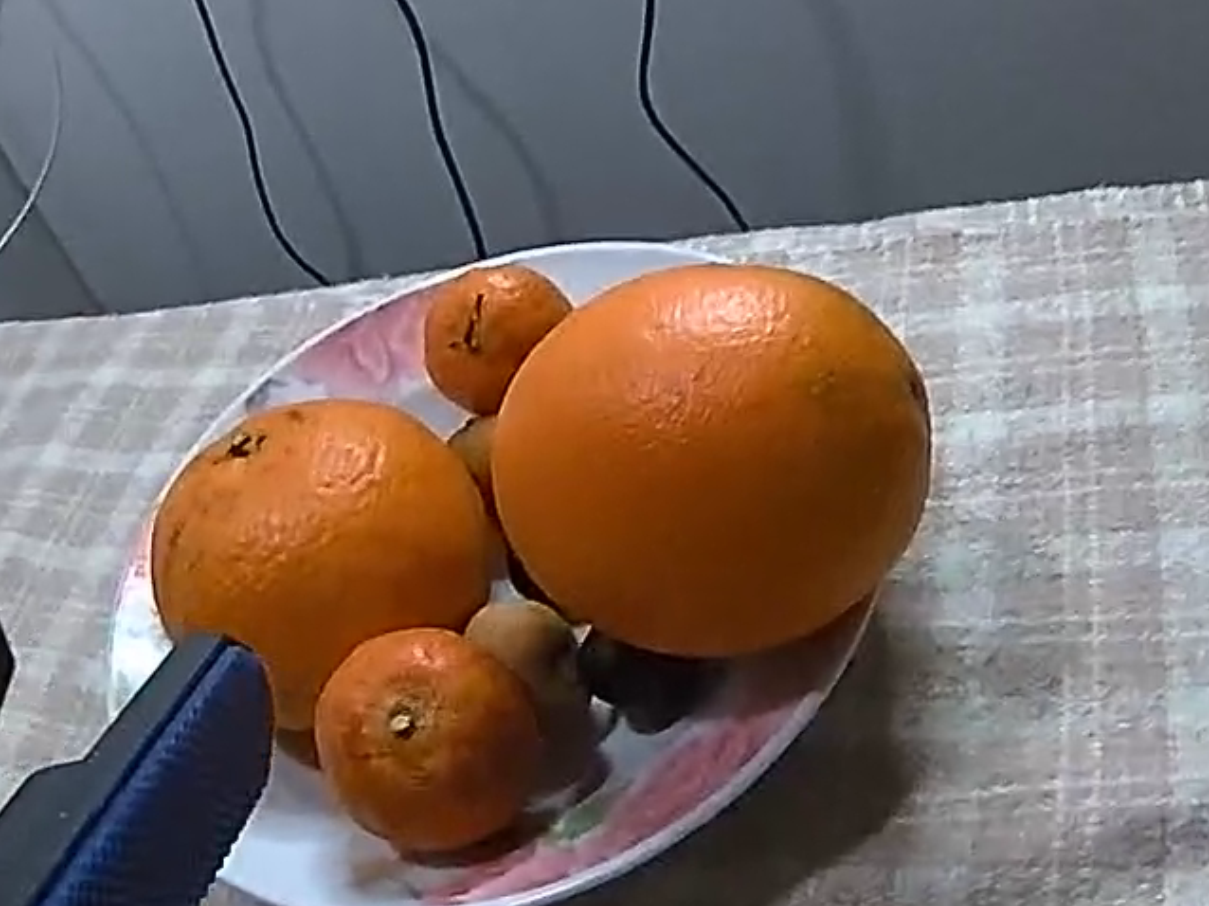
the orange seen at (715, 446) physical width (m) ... 0.071
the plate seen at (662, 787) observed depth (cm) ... 18.6
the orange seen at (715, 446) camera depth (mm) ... 170
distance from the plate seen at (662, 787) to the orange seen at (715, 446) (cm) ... 6.4
